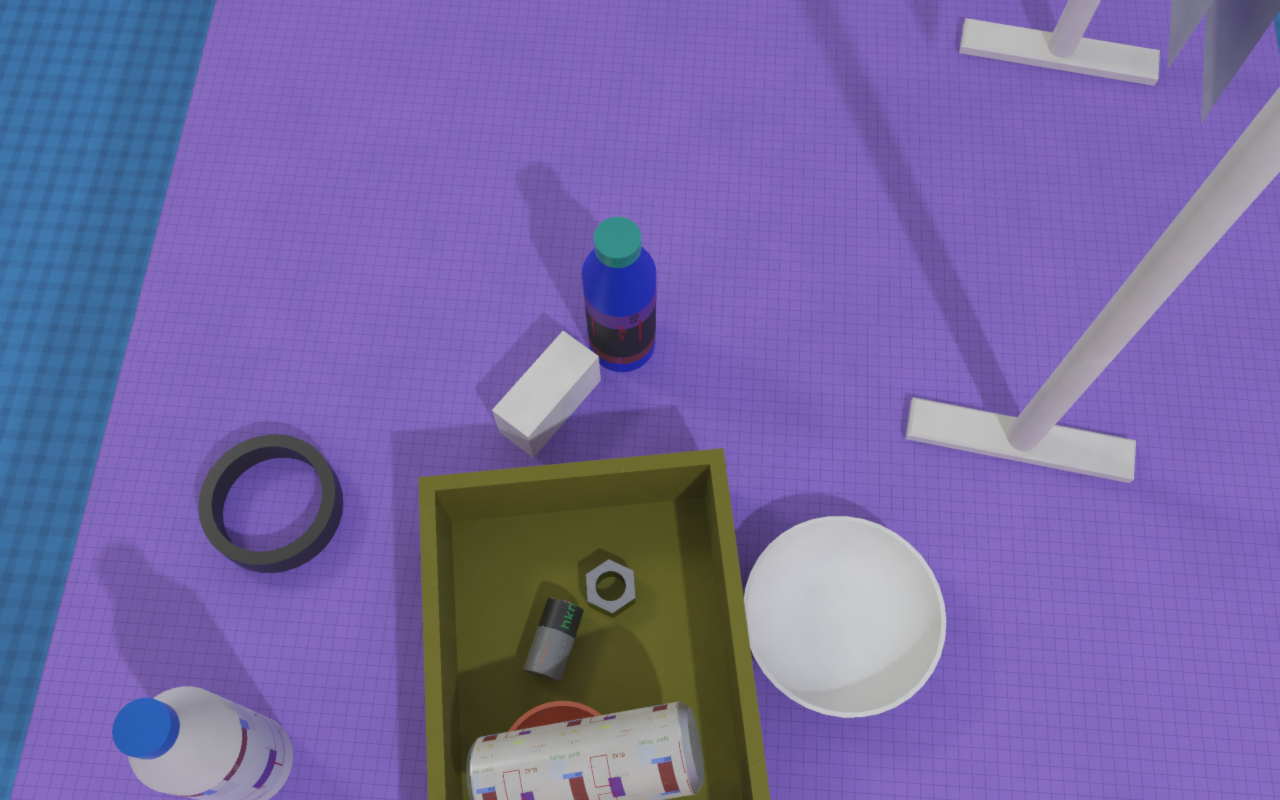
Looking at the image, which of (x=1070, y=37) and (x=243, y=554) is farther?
(x=1070, y=37)

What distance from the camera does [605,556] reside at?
825mm

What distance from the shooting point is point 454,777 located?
73.8cm

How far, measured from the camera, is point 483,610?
81.1cm

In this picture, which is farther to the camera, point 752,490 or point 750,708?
point 752,490

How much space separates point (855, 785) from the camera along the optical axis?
769 millimetres

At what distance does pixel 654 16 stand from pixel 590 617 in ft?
1.688

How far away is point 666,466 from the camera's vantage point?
0.773 meters

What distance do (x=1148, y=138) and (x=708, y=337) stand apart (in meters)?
0.399

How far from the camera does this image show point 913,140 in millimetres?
956

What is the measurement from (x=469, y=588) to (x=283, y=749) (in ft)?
0.512

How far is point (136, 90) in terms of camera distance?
200.7cm

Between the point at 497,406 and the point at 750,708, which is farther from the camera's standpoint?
the point at 497,406

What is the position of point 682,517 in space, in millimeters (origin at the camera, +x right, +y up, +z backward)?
(30, -83, -835)

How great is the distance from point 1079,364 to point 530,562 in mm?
382

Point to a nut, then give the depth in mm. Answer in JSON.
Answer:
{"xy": [602, 574], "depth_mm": 806}

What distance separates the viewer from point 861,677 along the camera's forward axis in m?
0.789

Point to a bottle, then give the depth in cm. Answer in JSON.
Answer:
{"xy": [203, 746], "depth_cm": 64.4}

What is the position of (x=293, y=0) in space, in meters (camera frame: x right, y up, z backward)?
(-0.296, 0.341, -1.013)
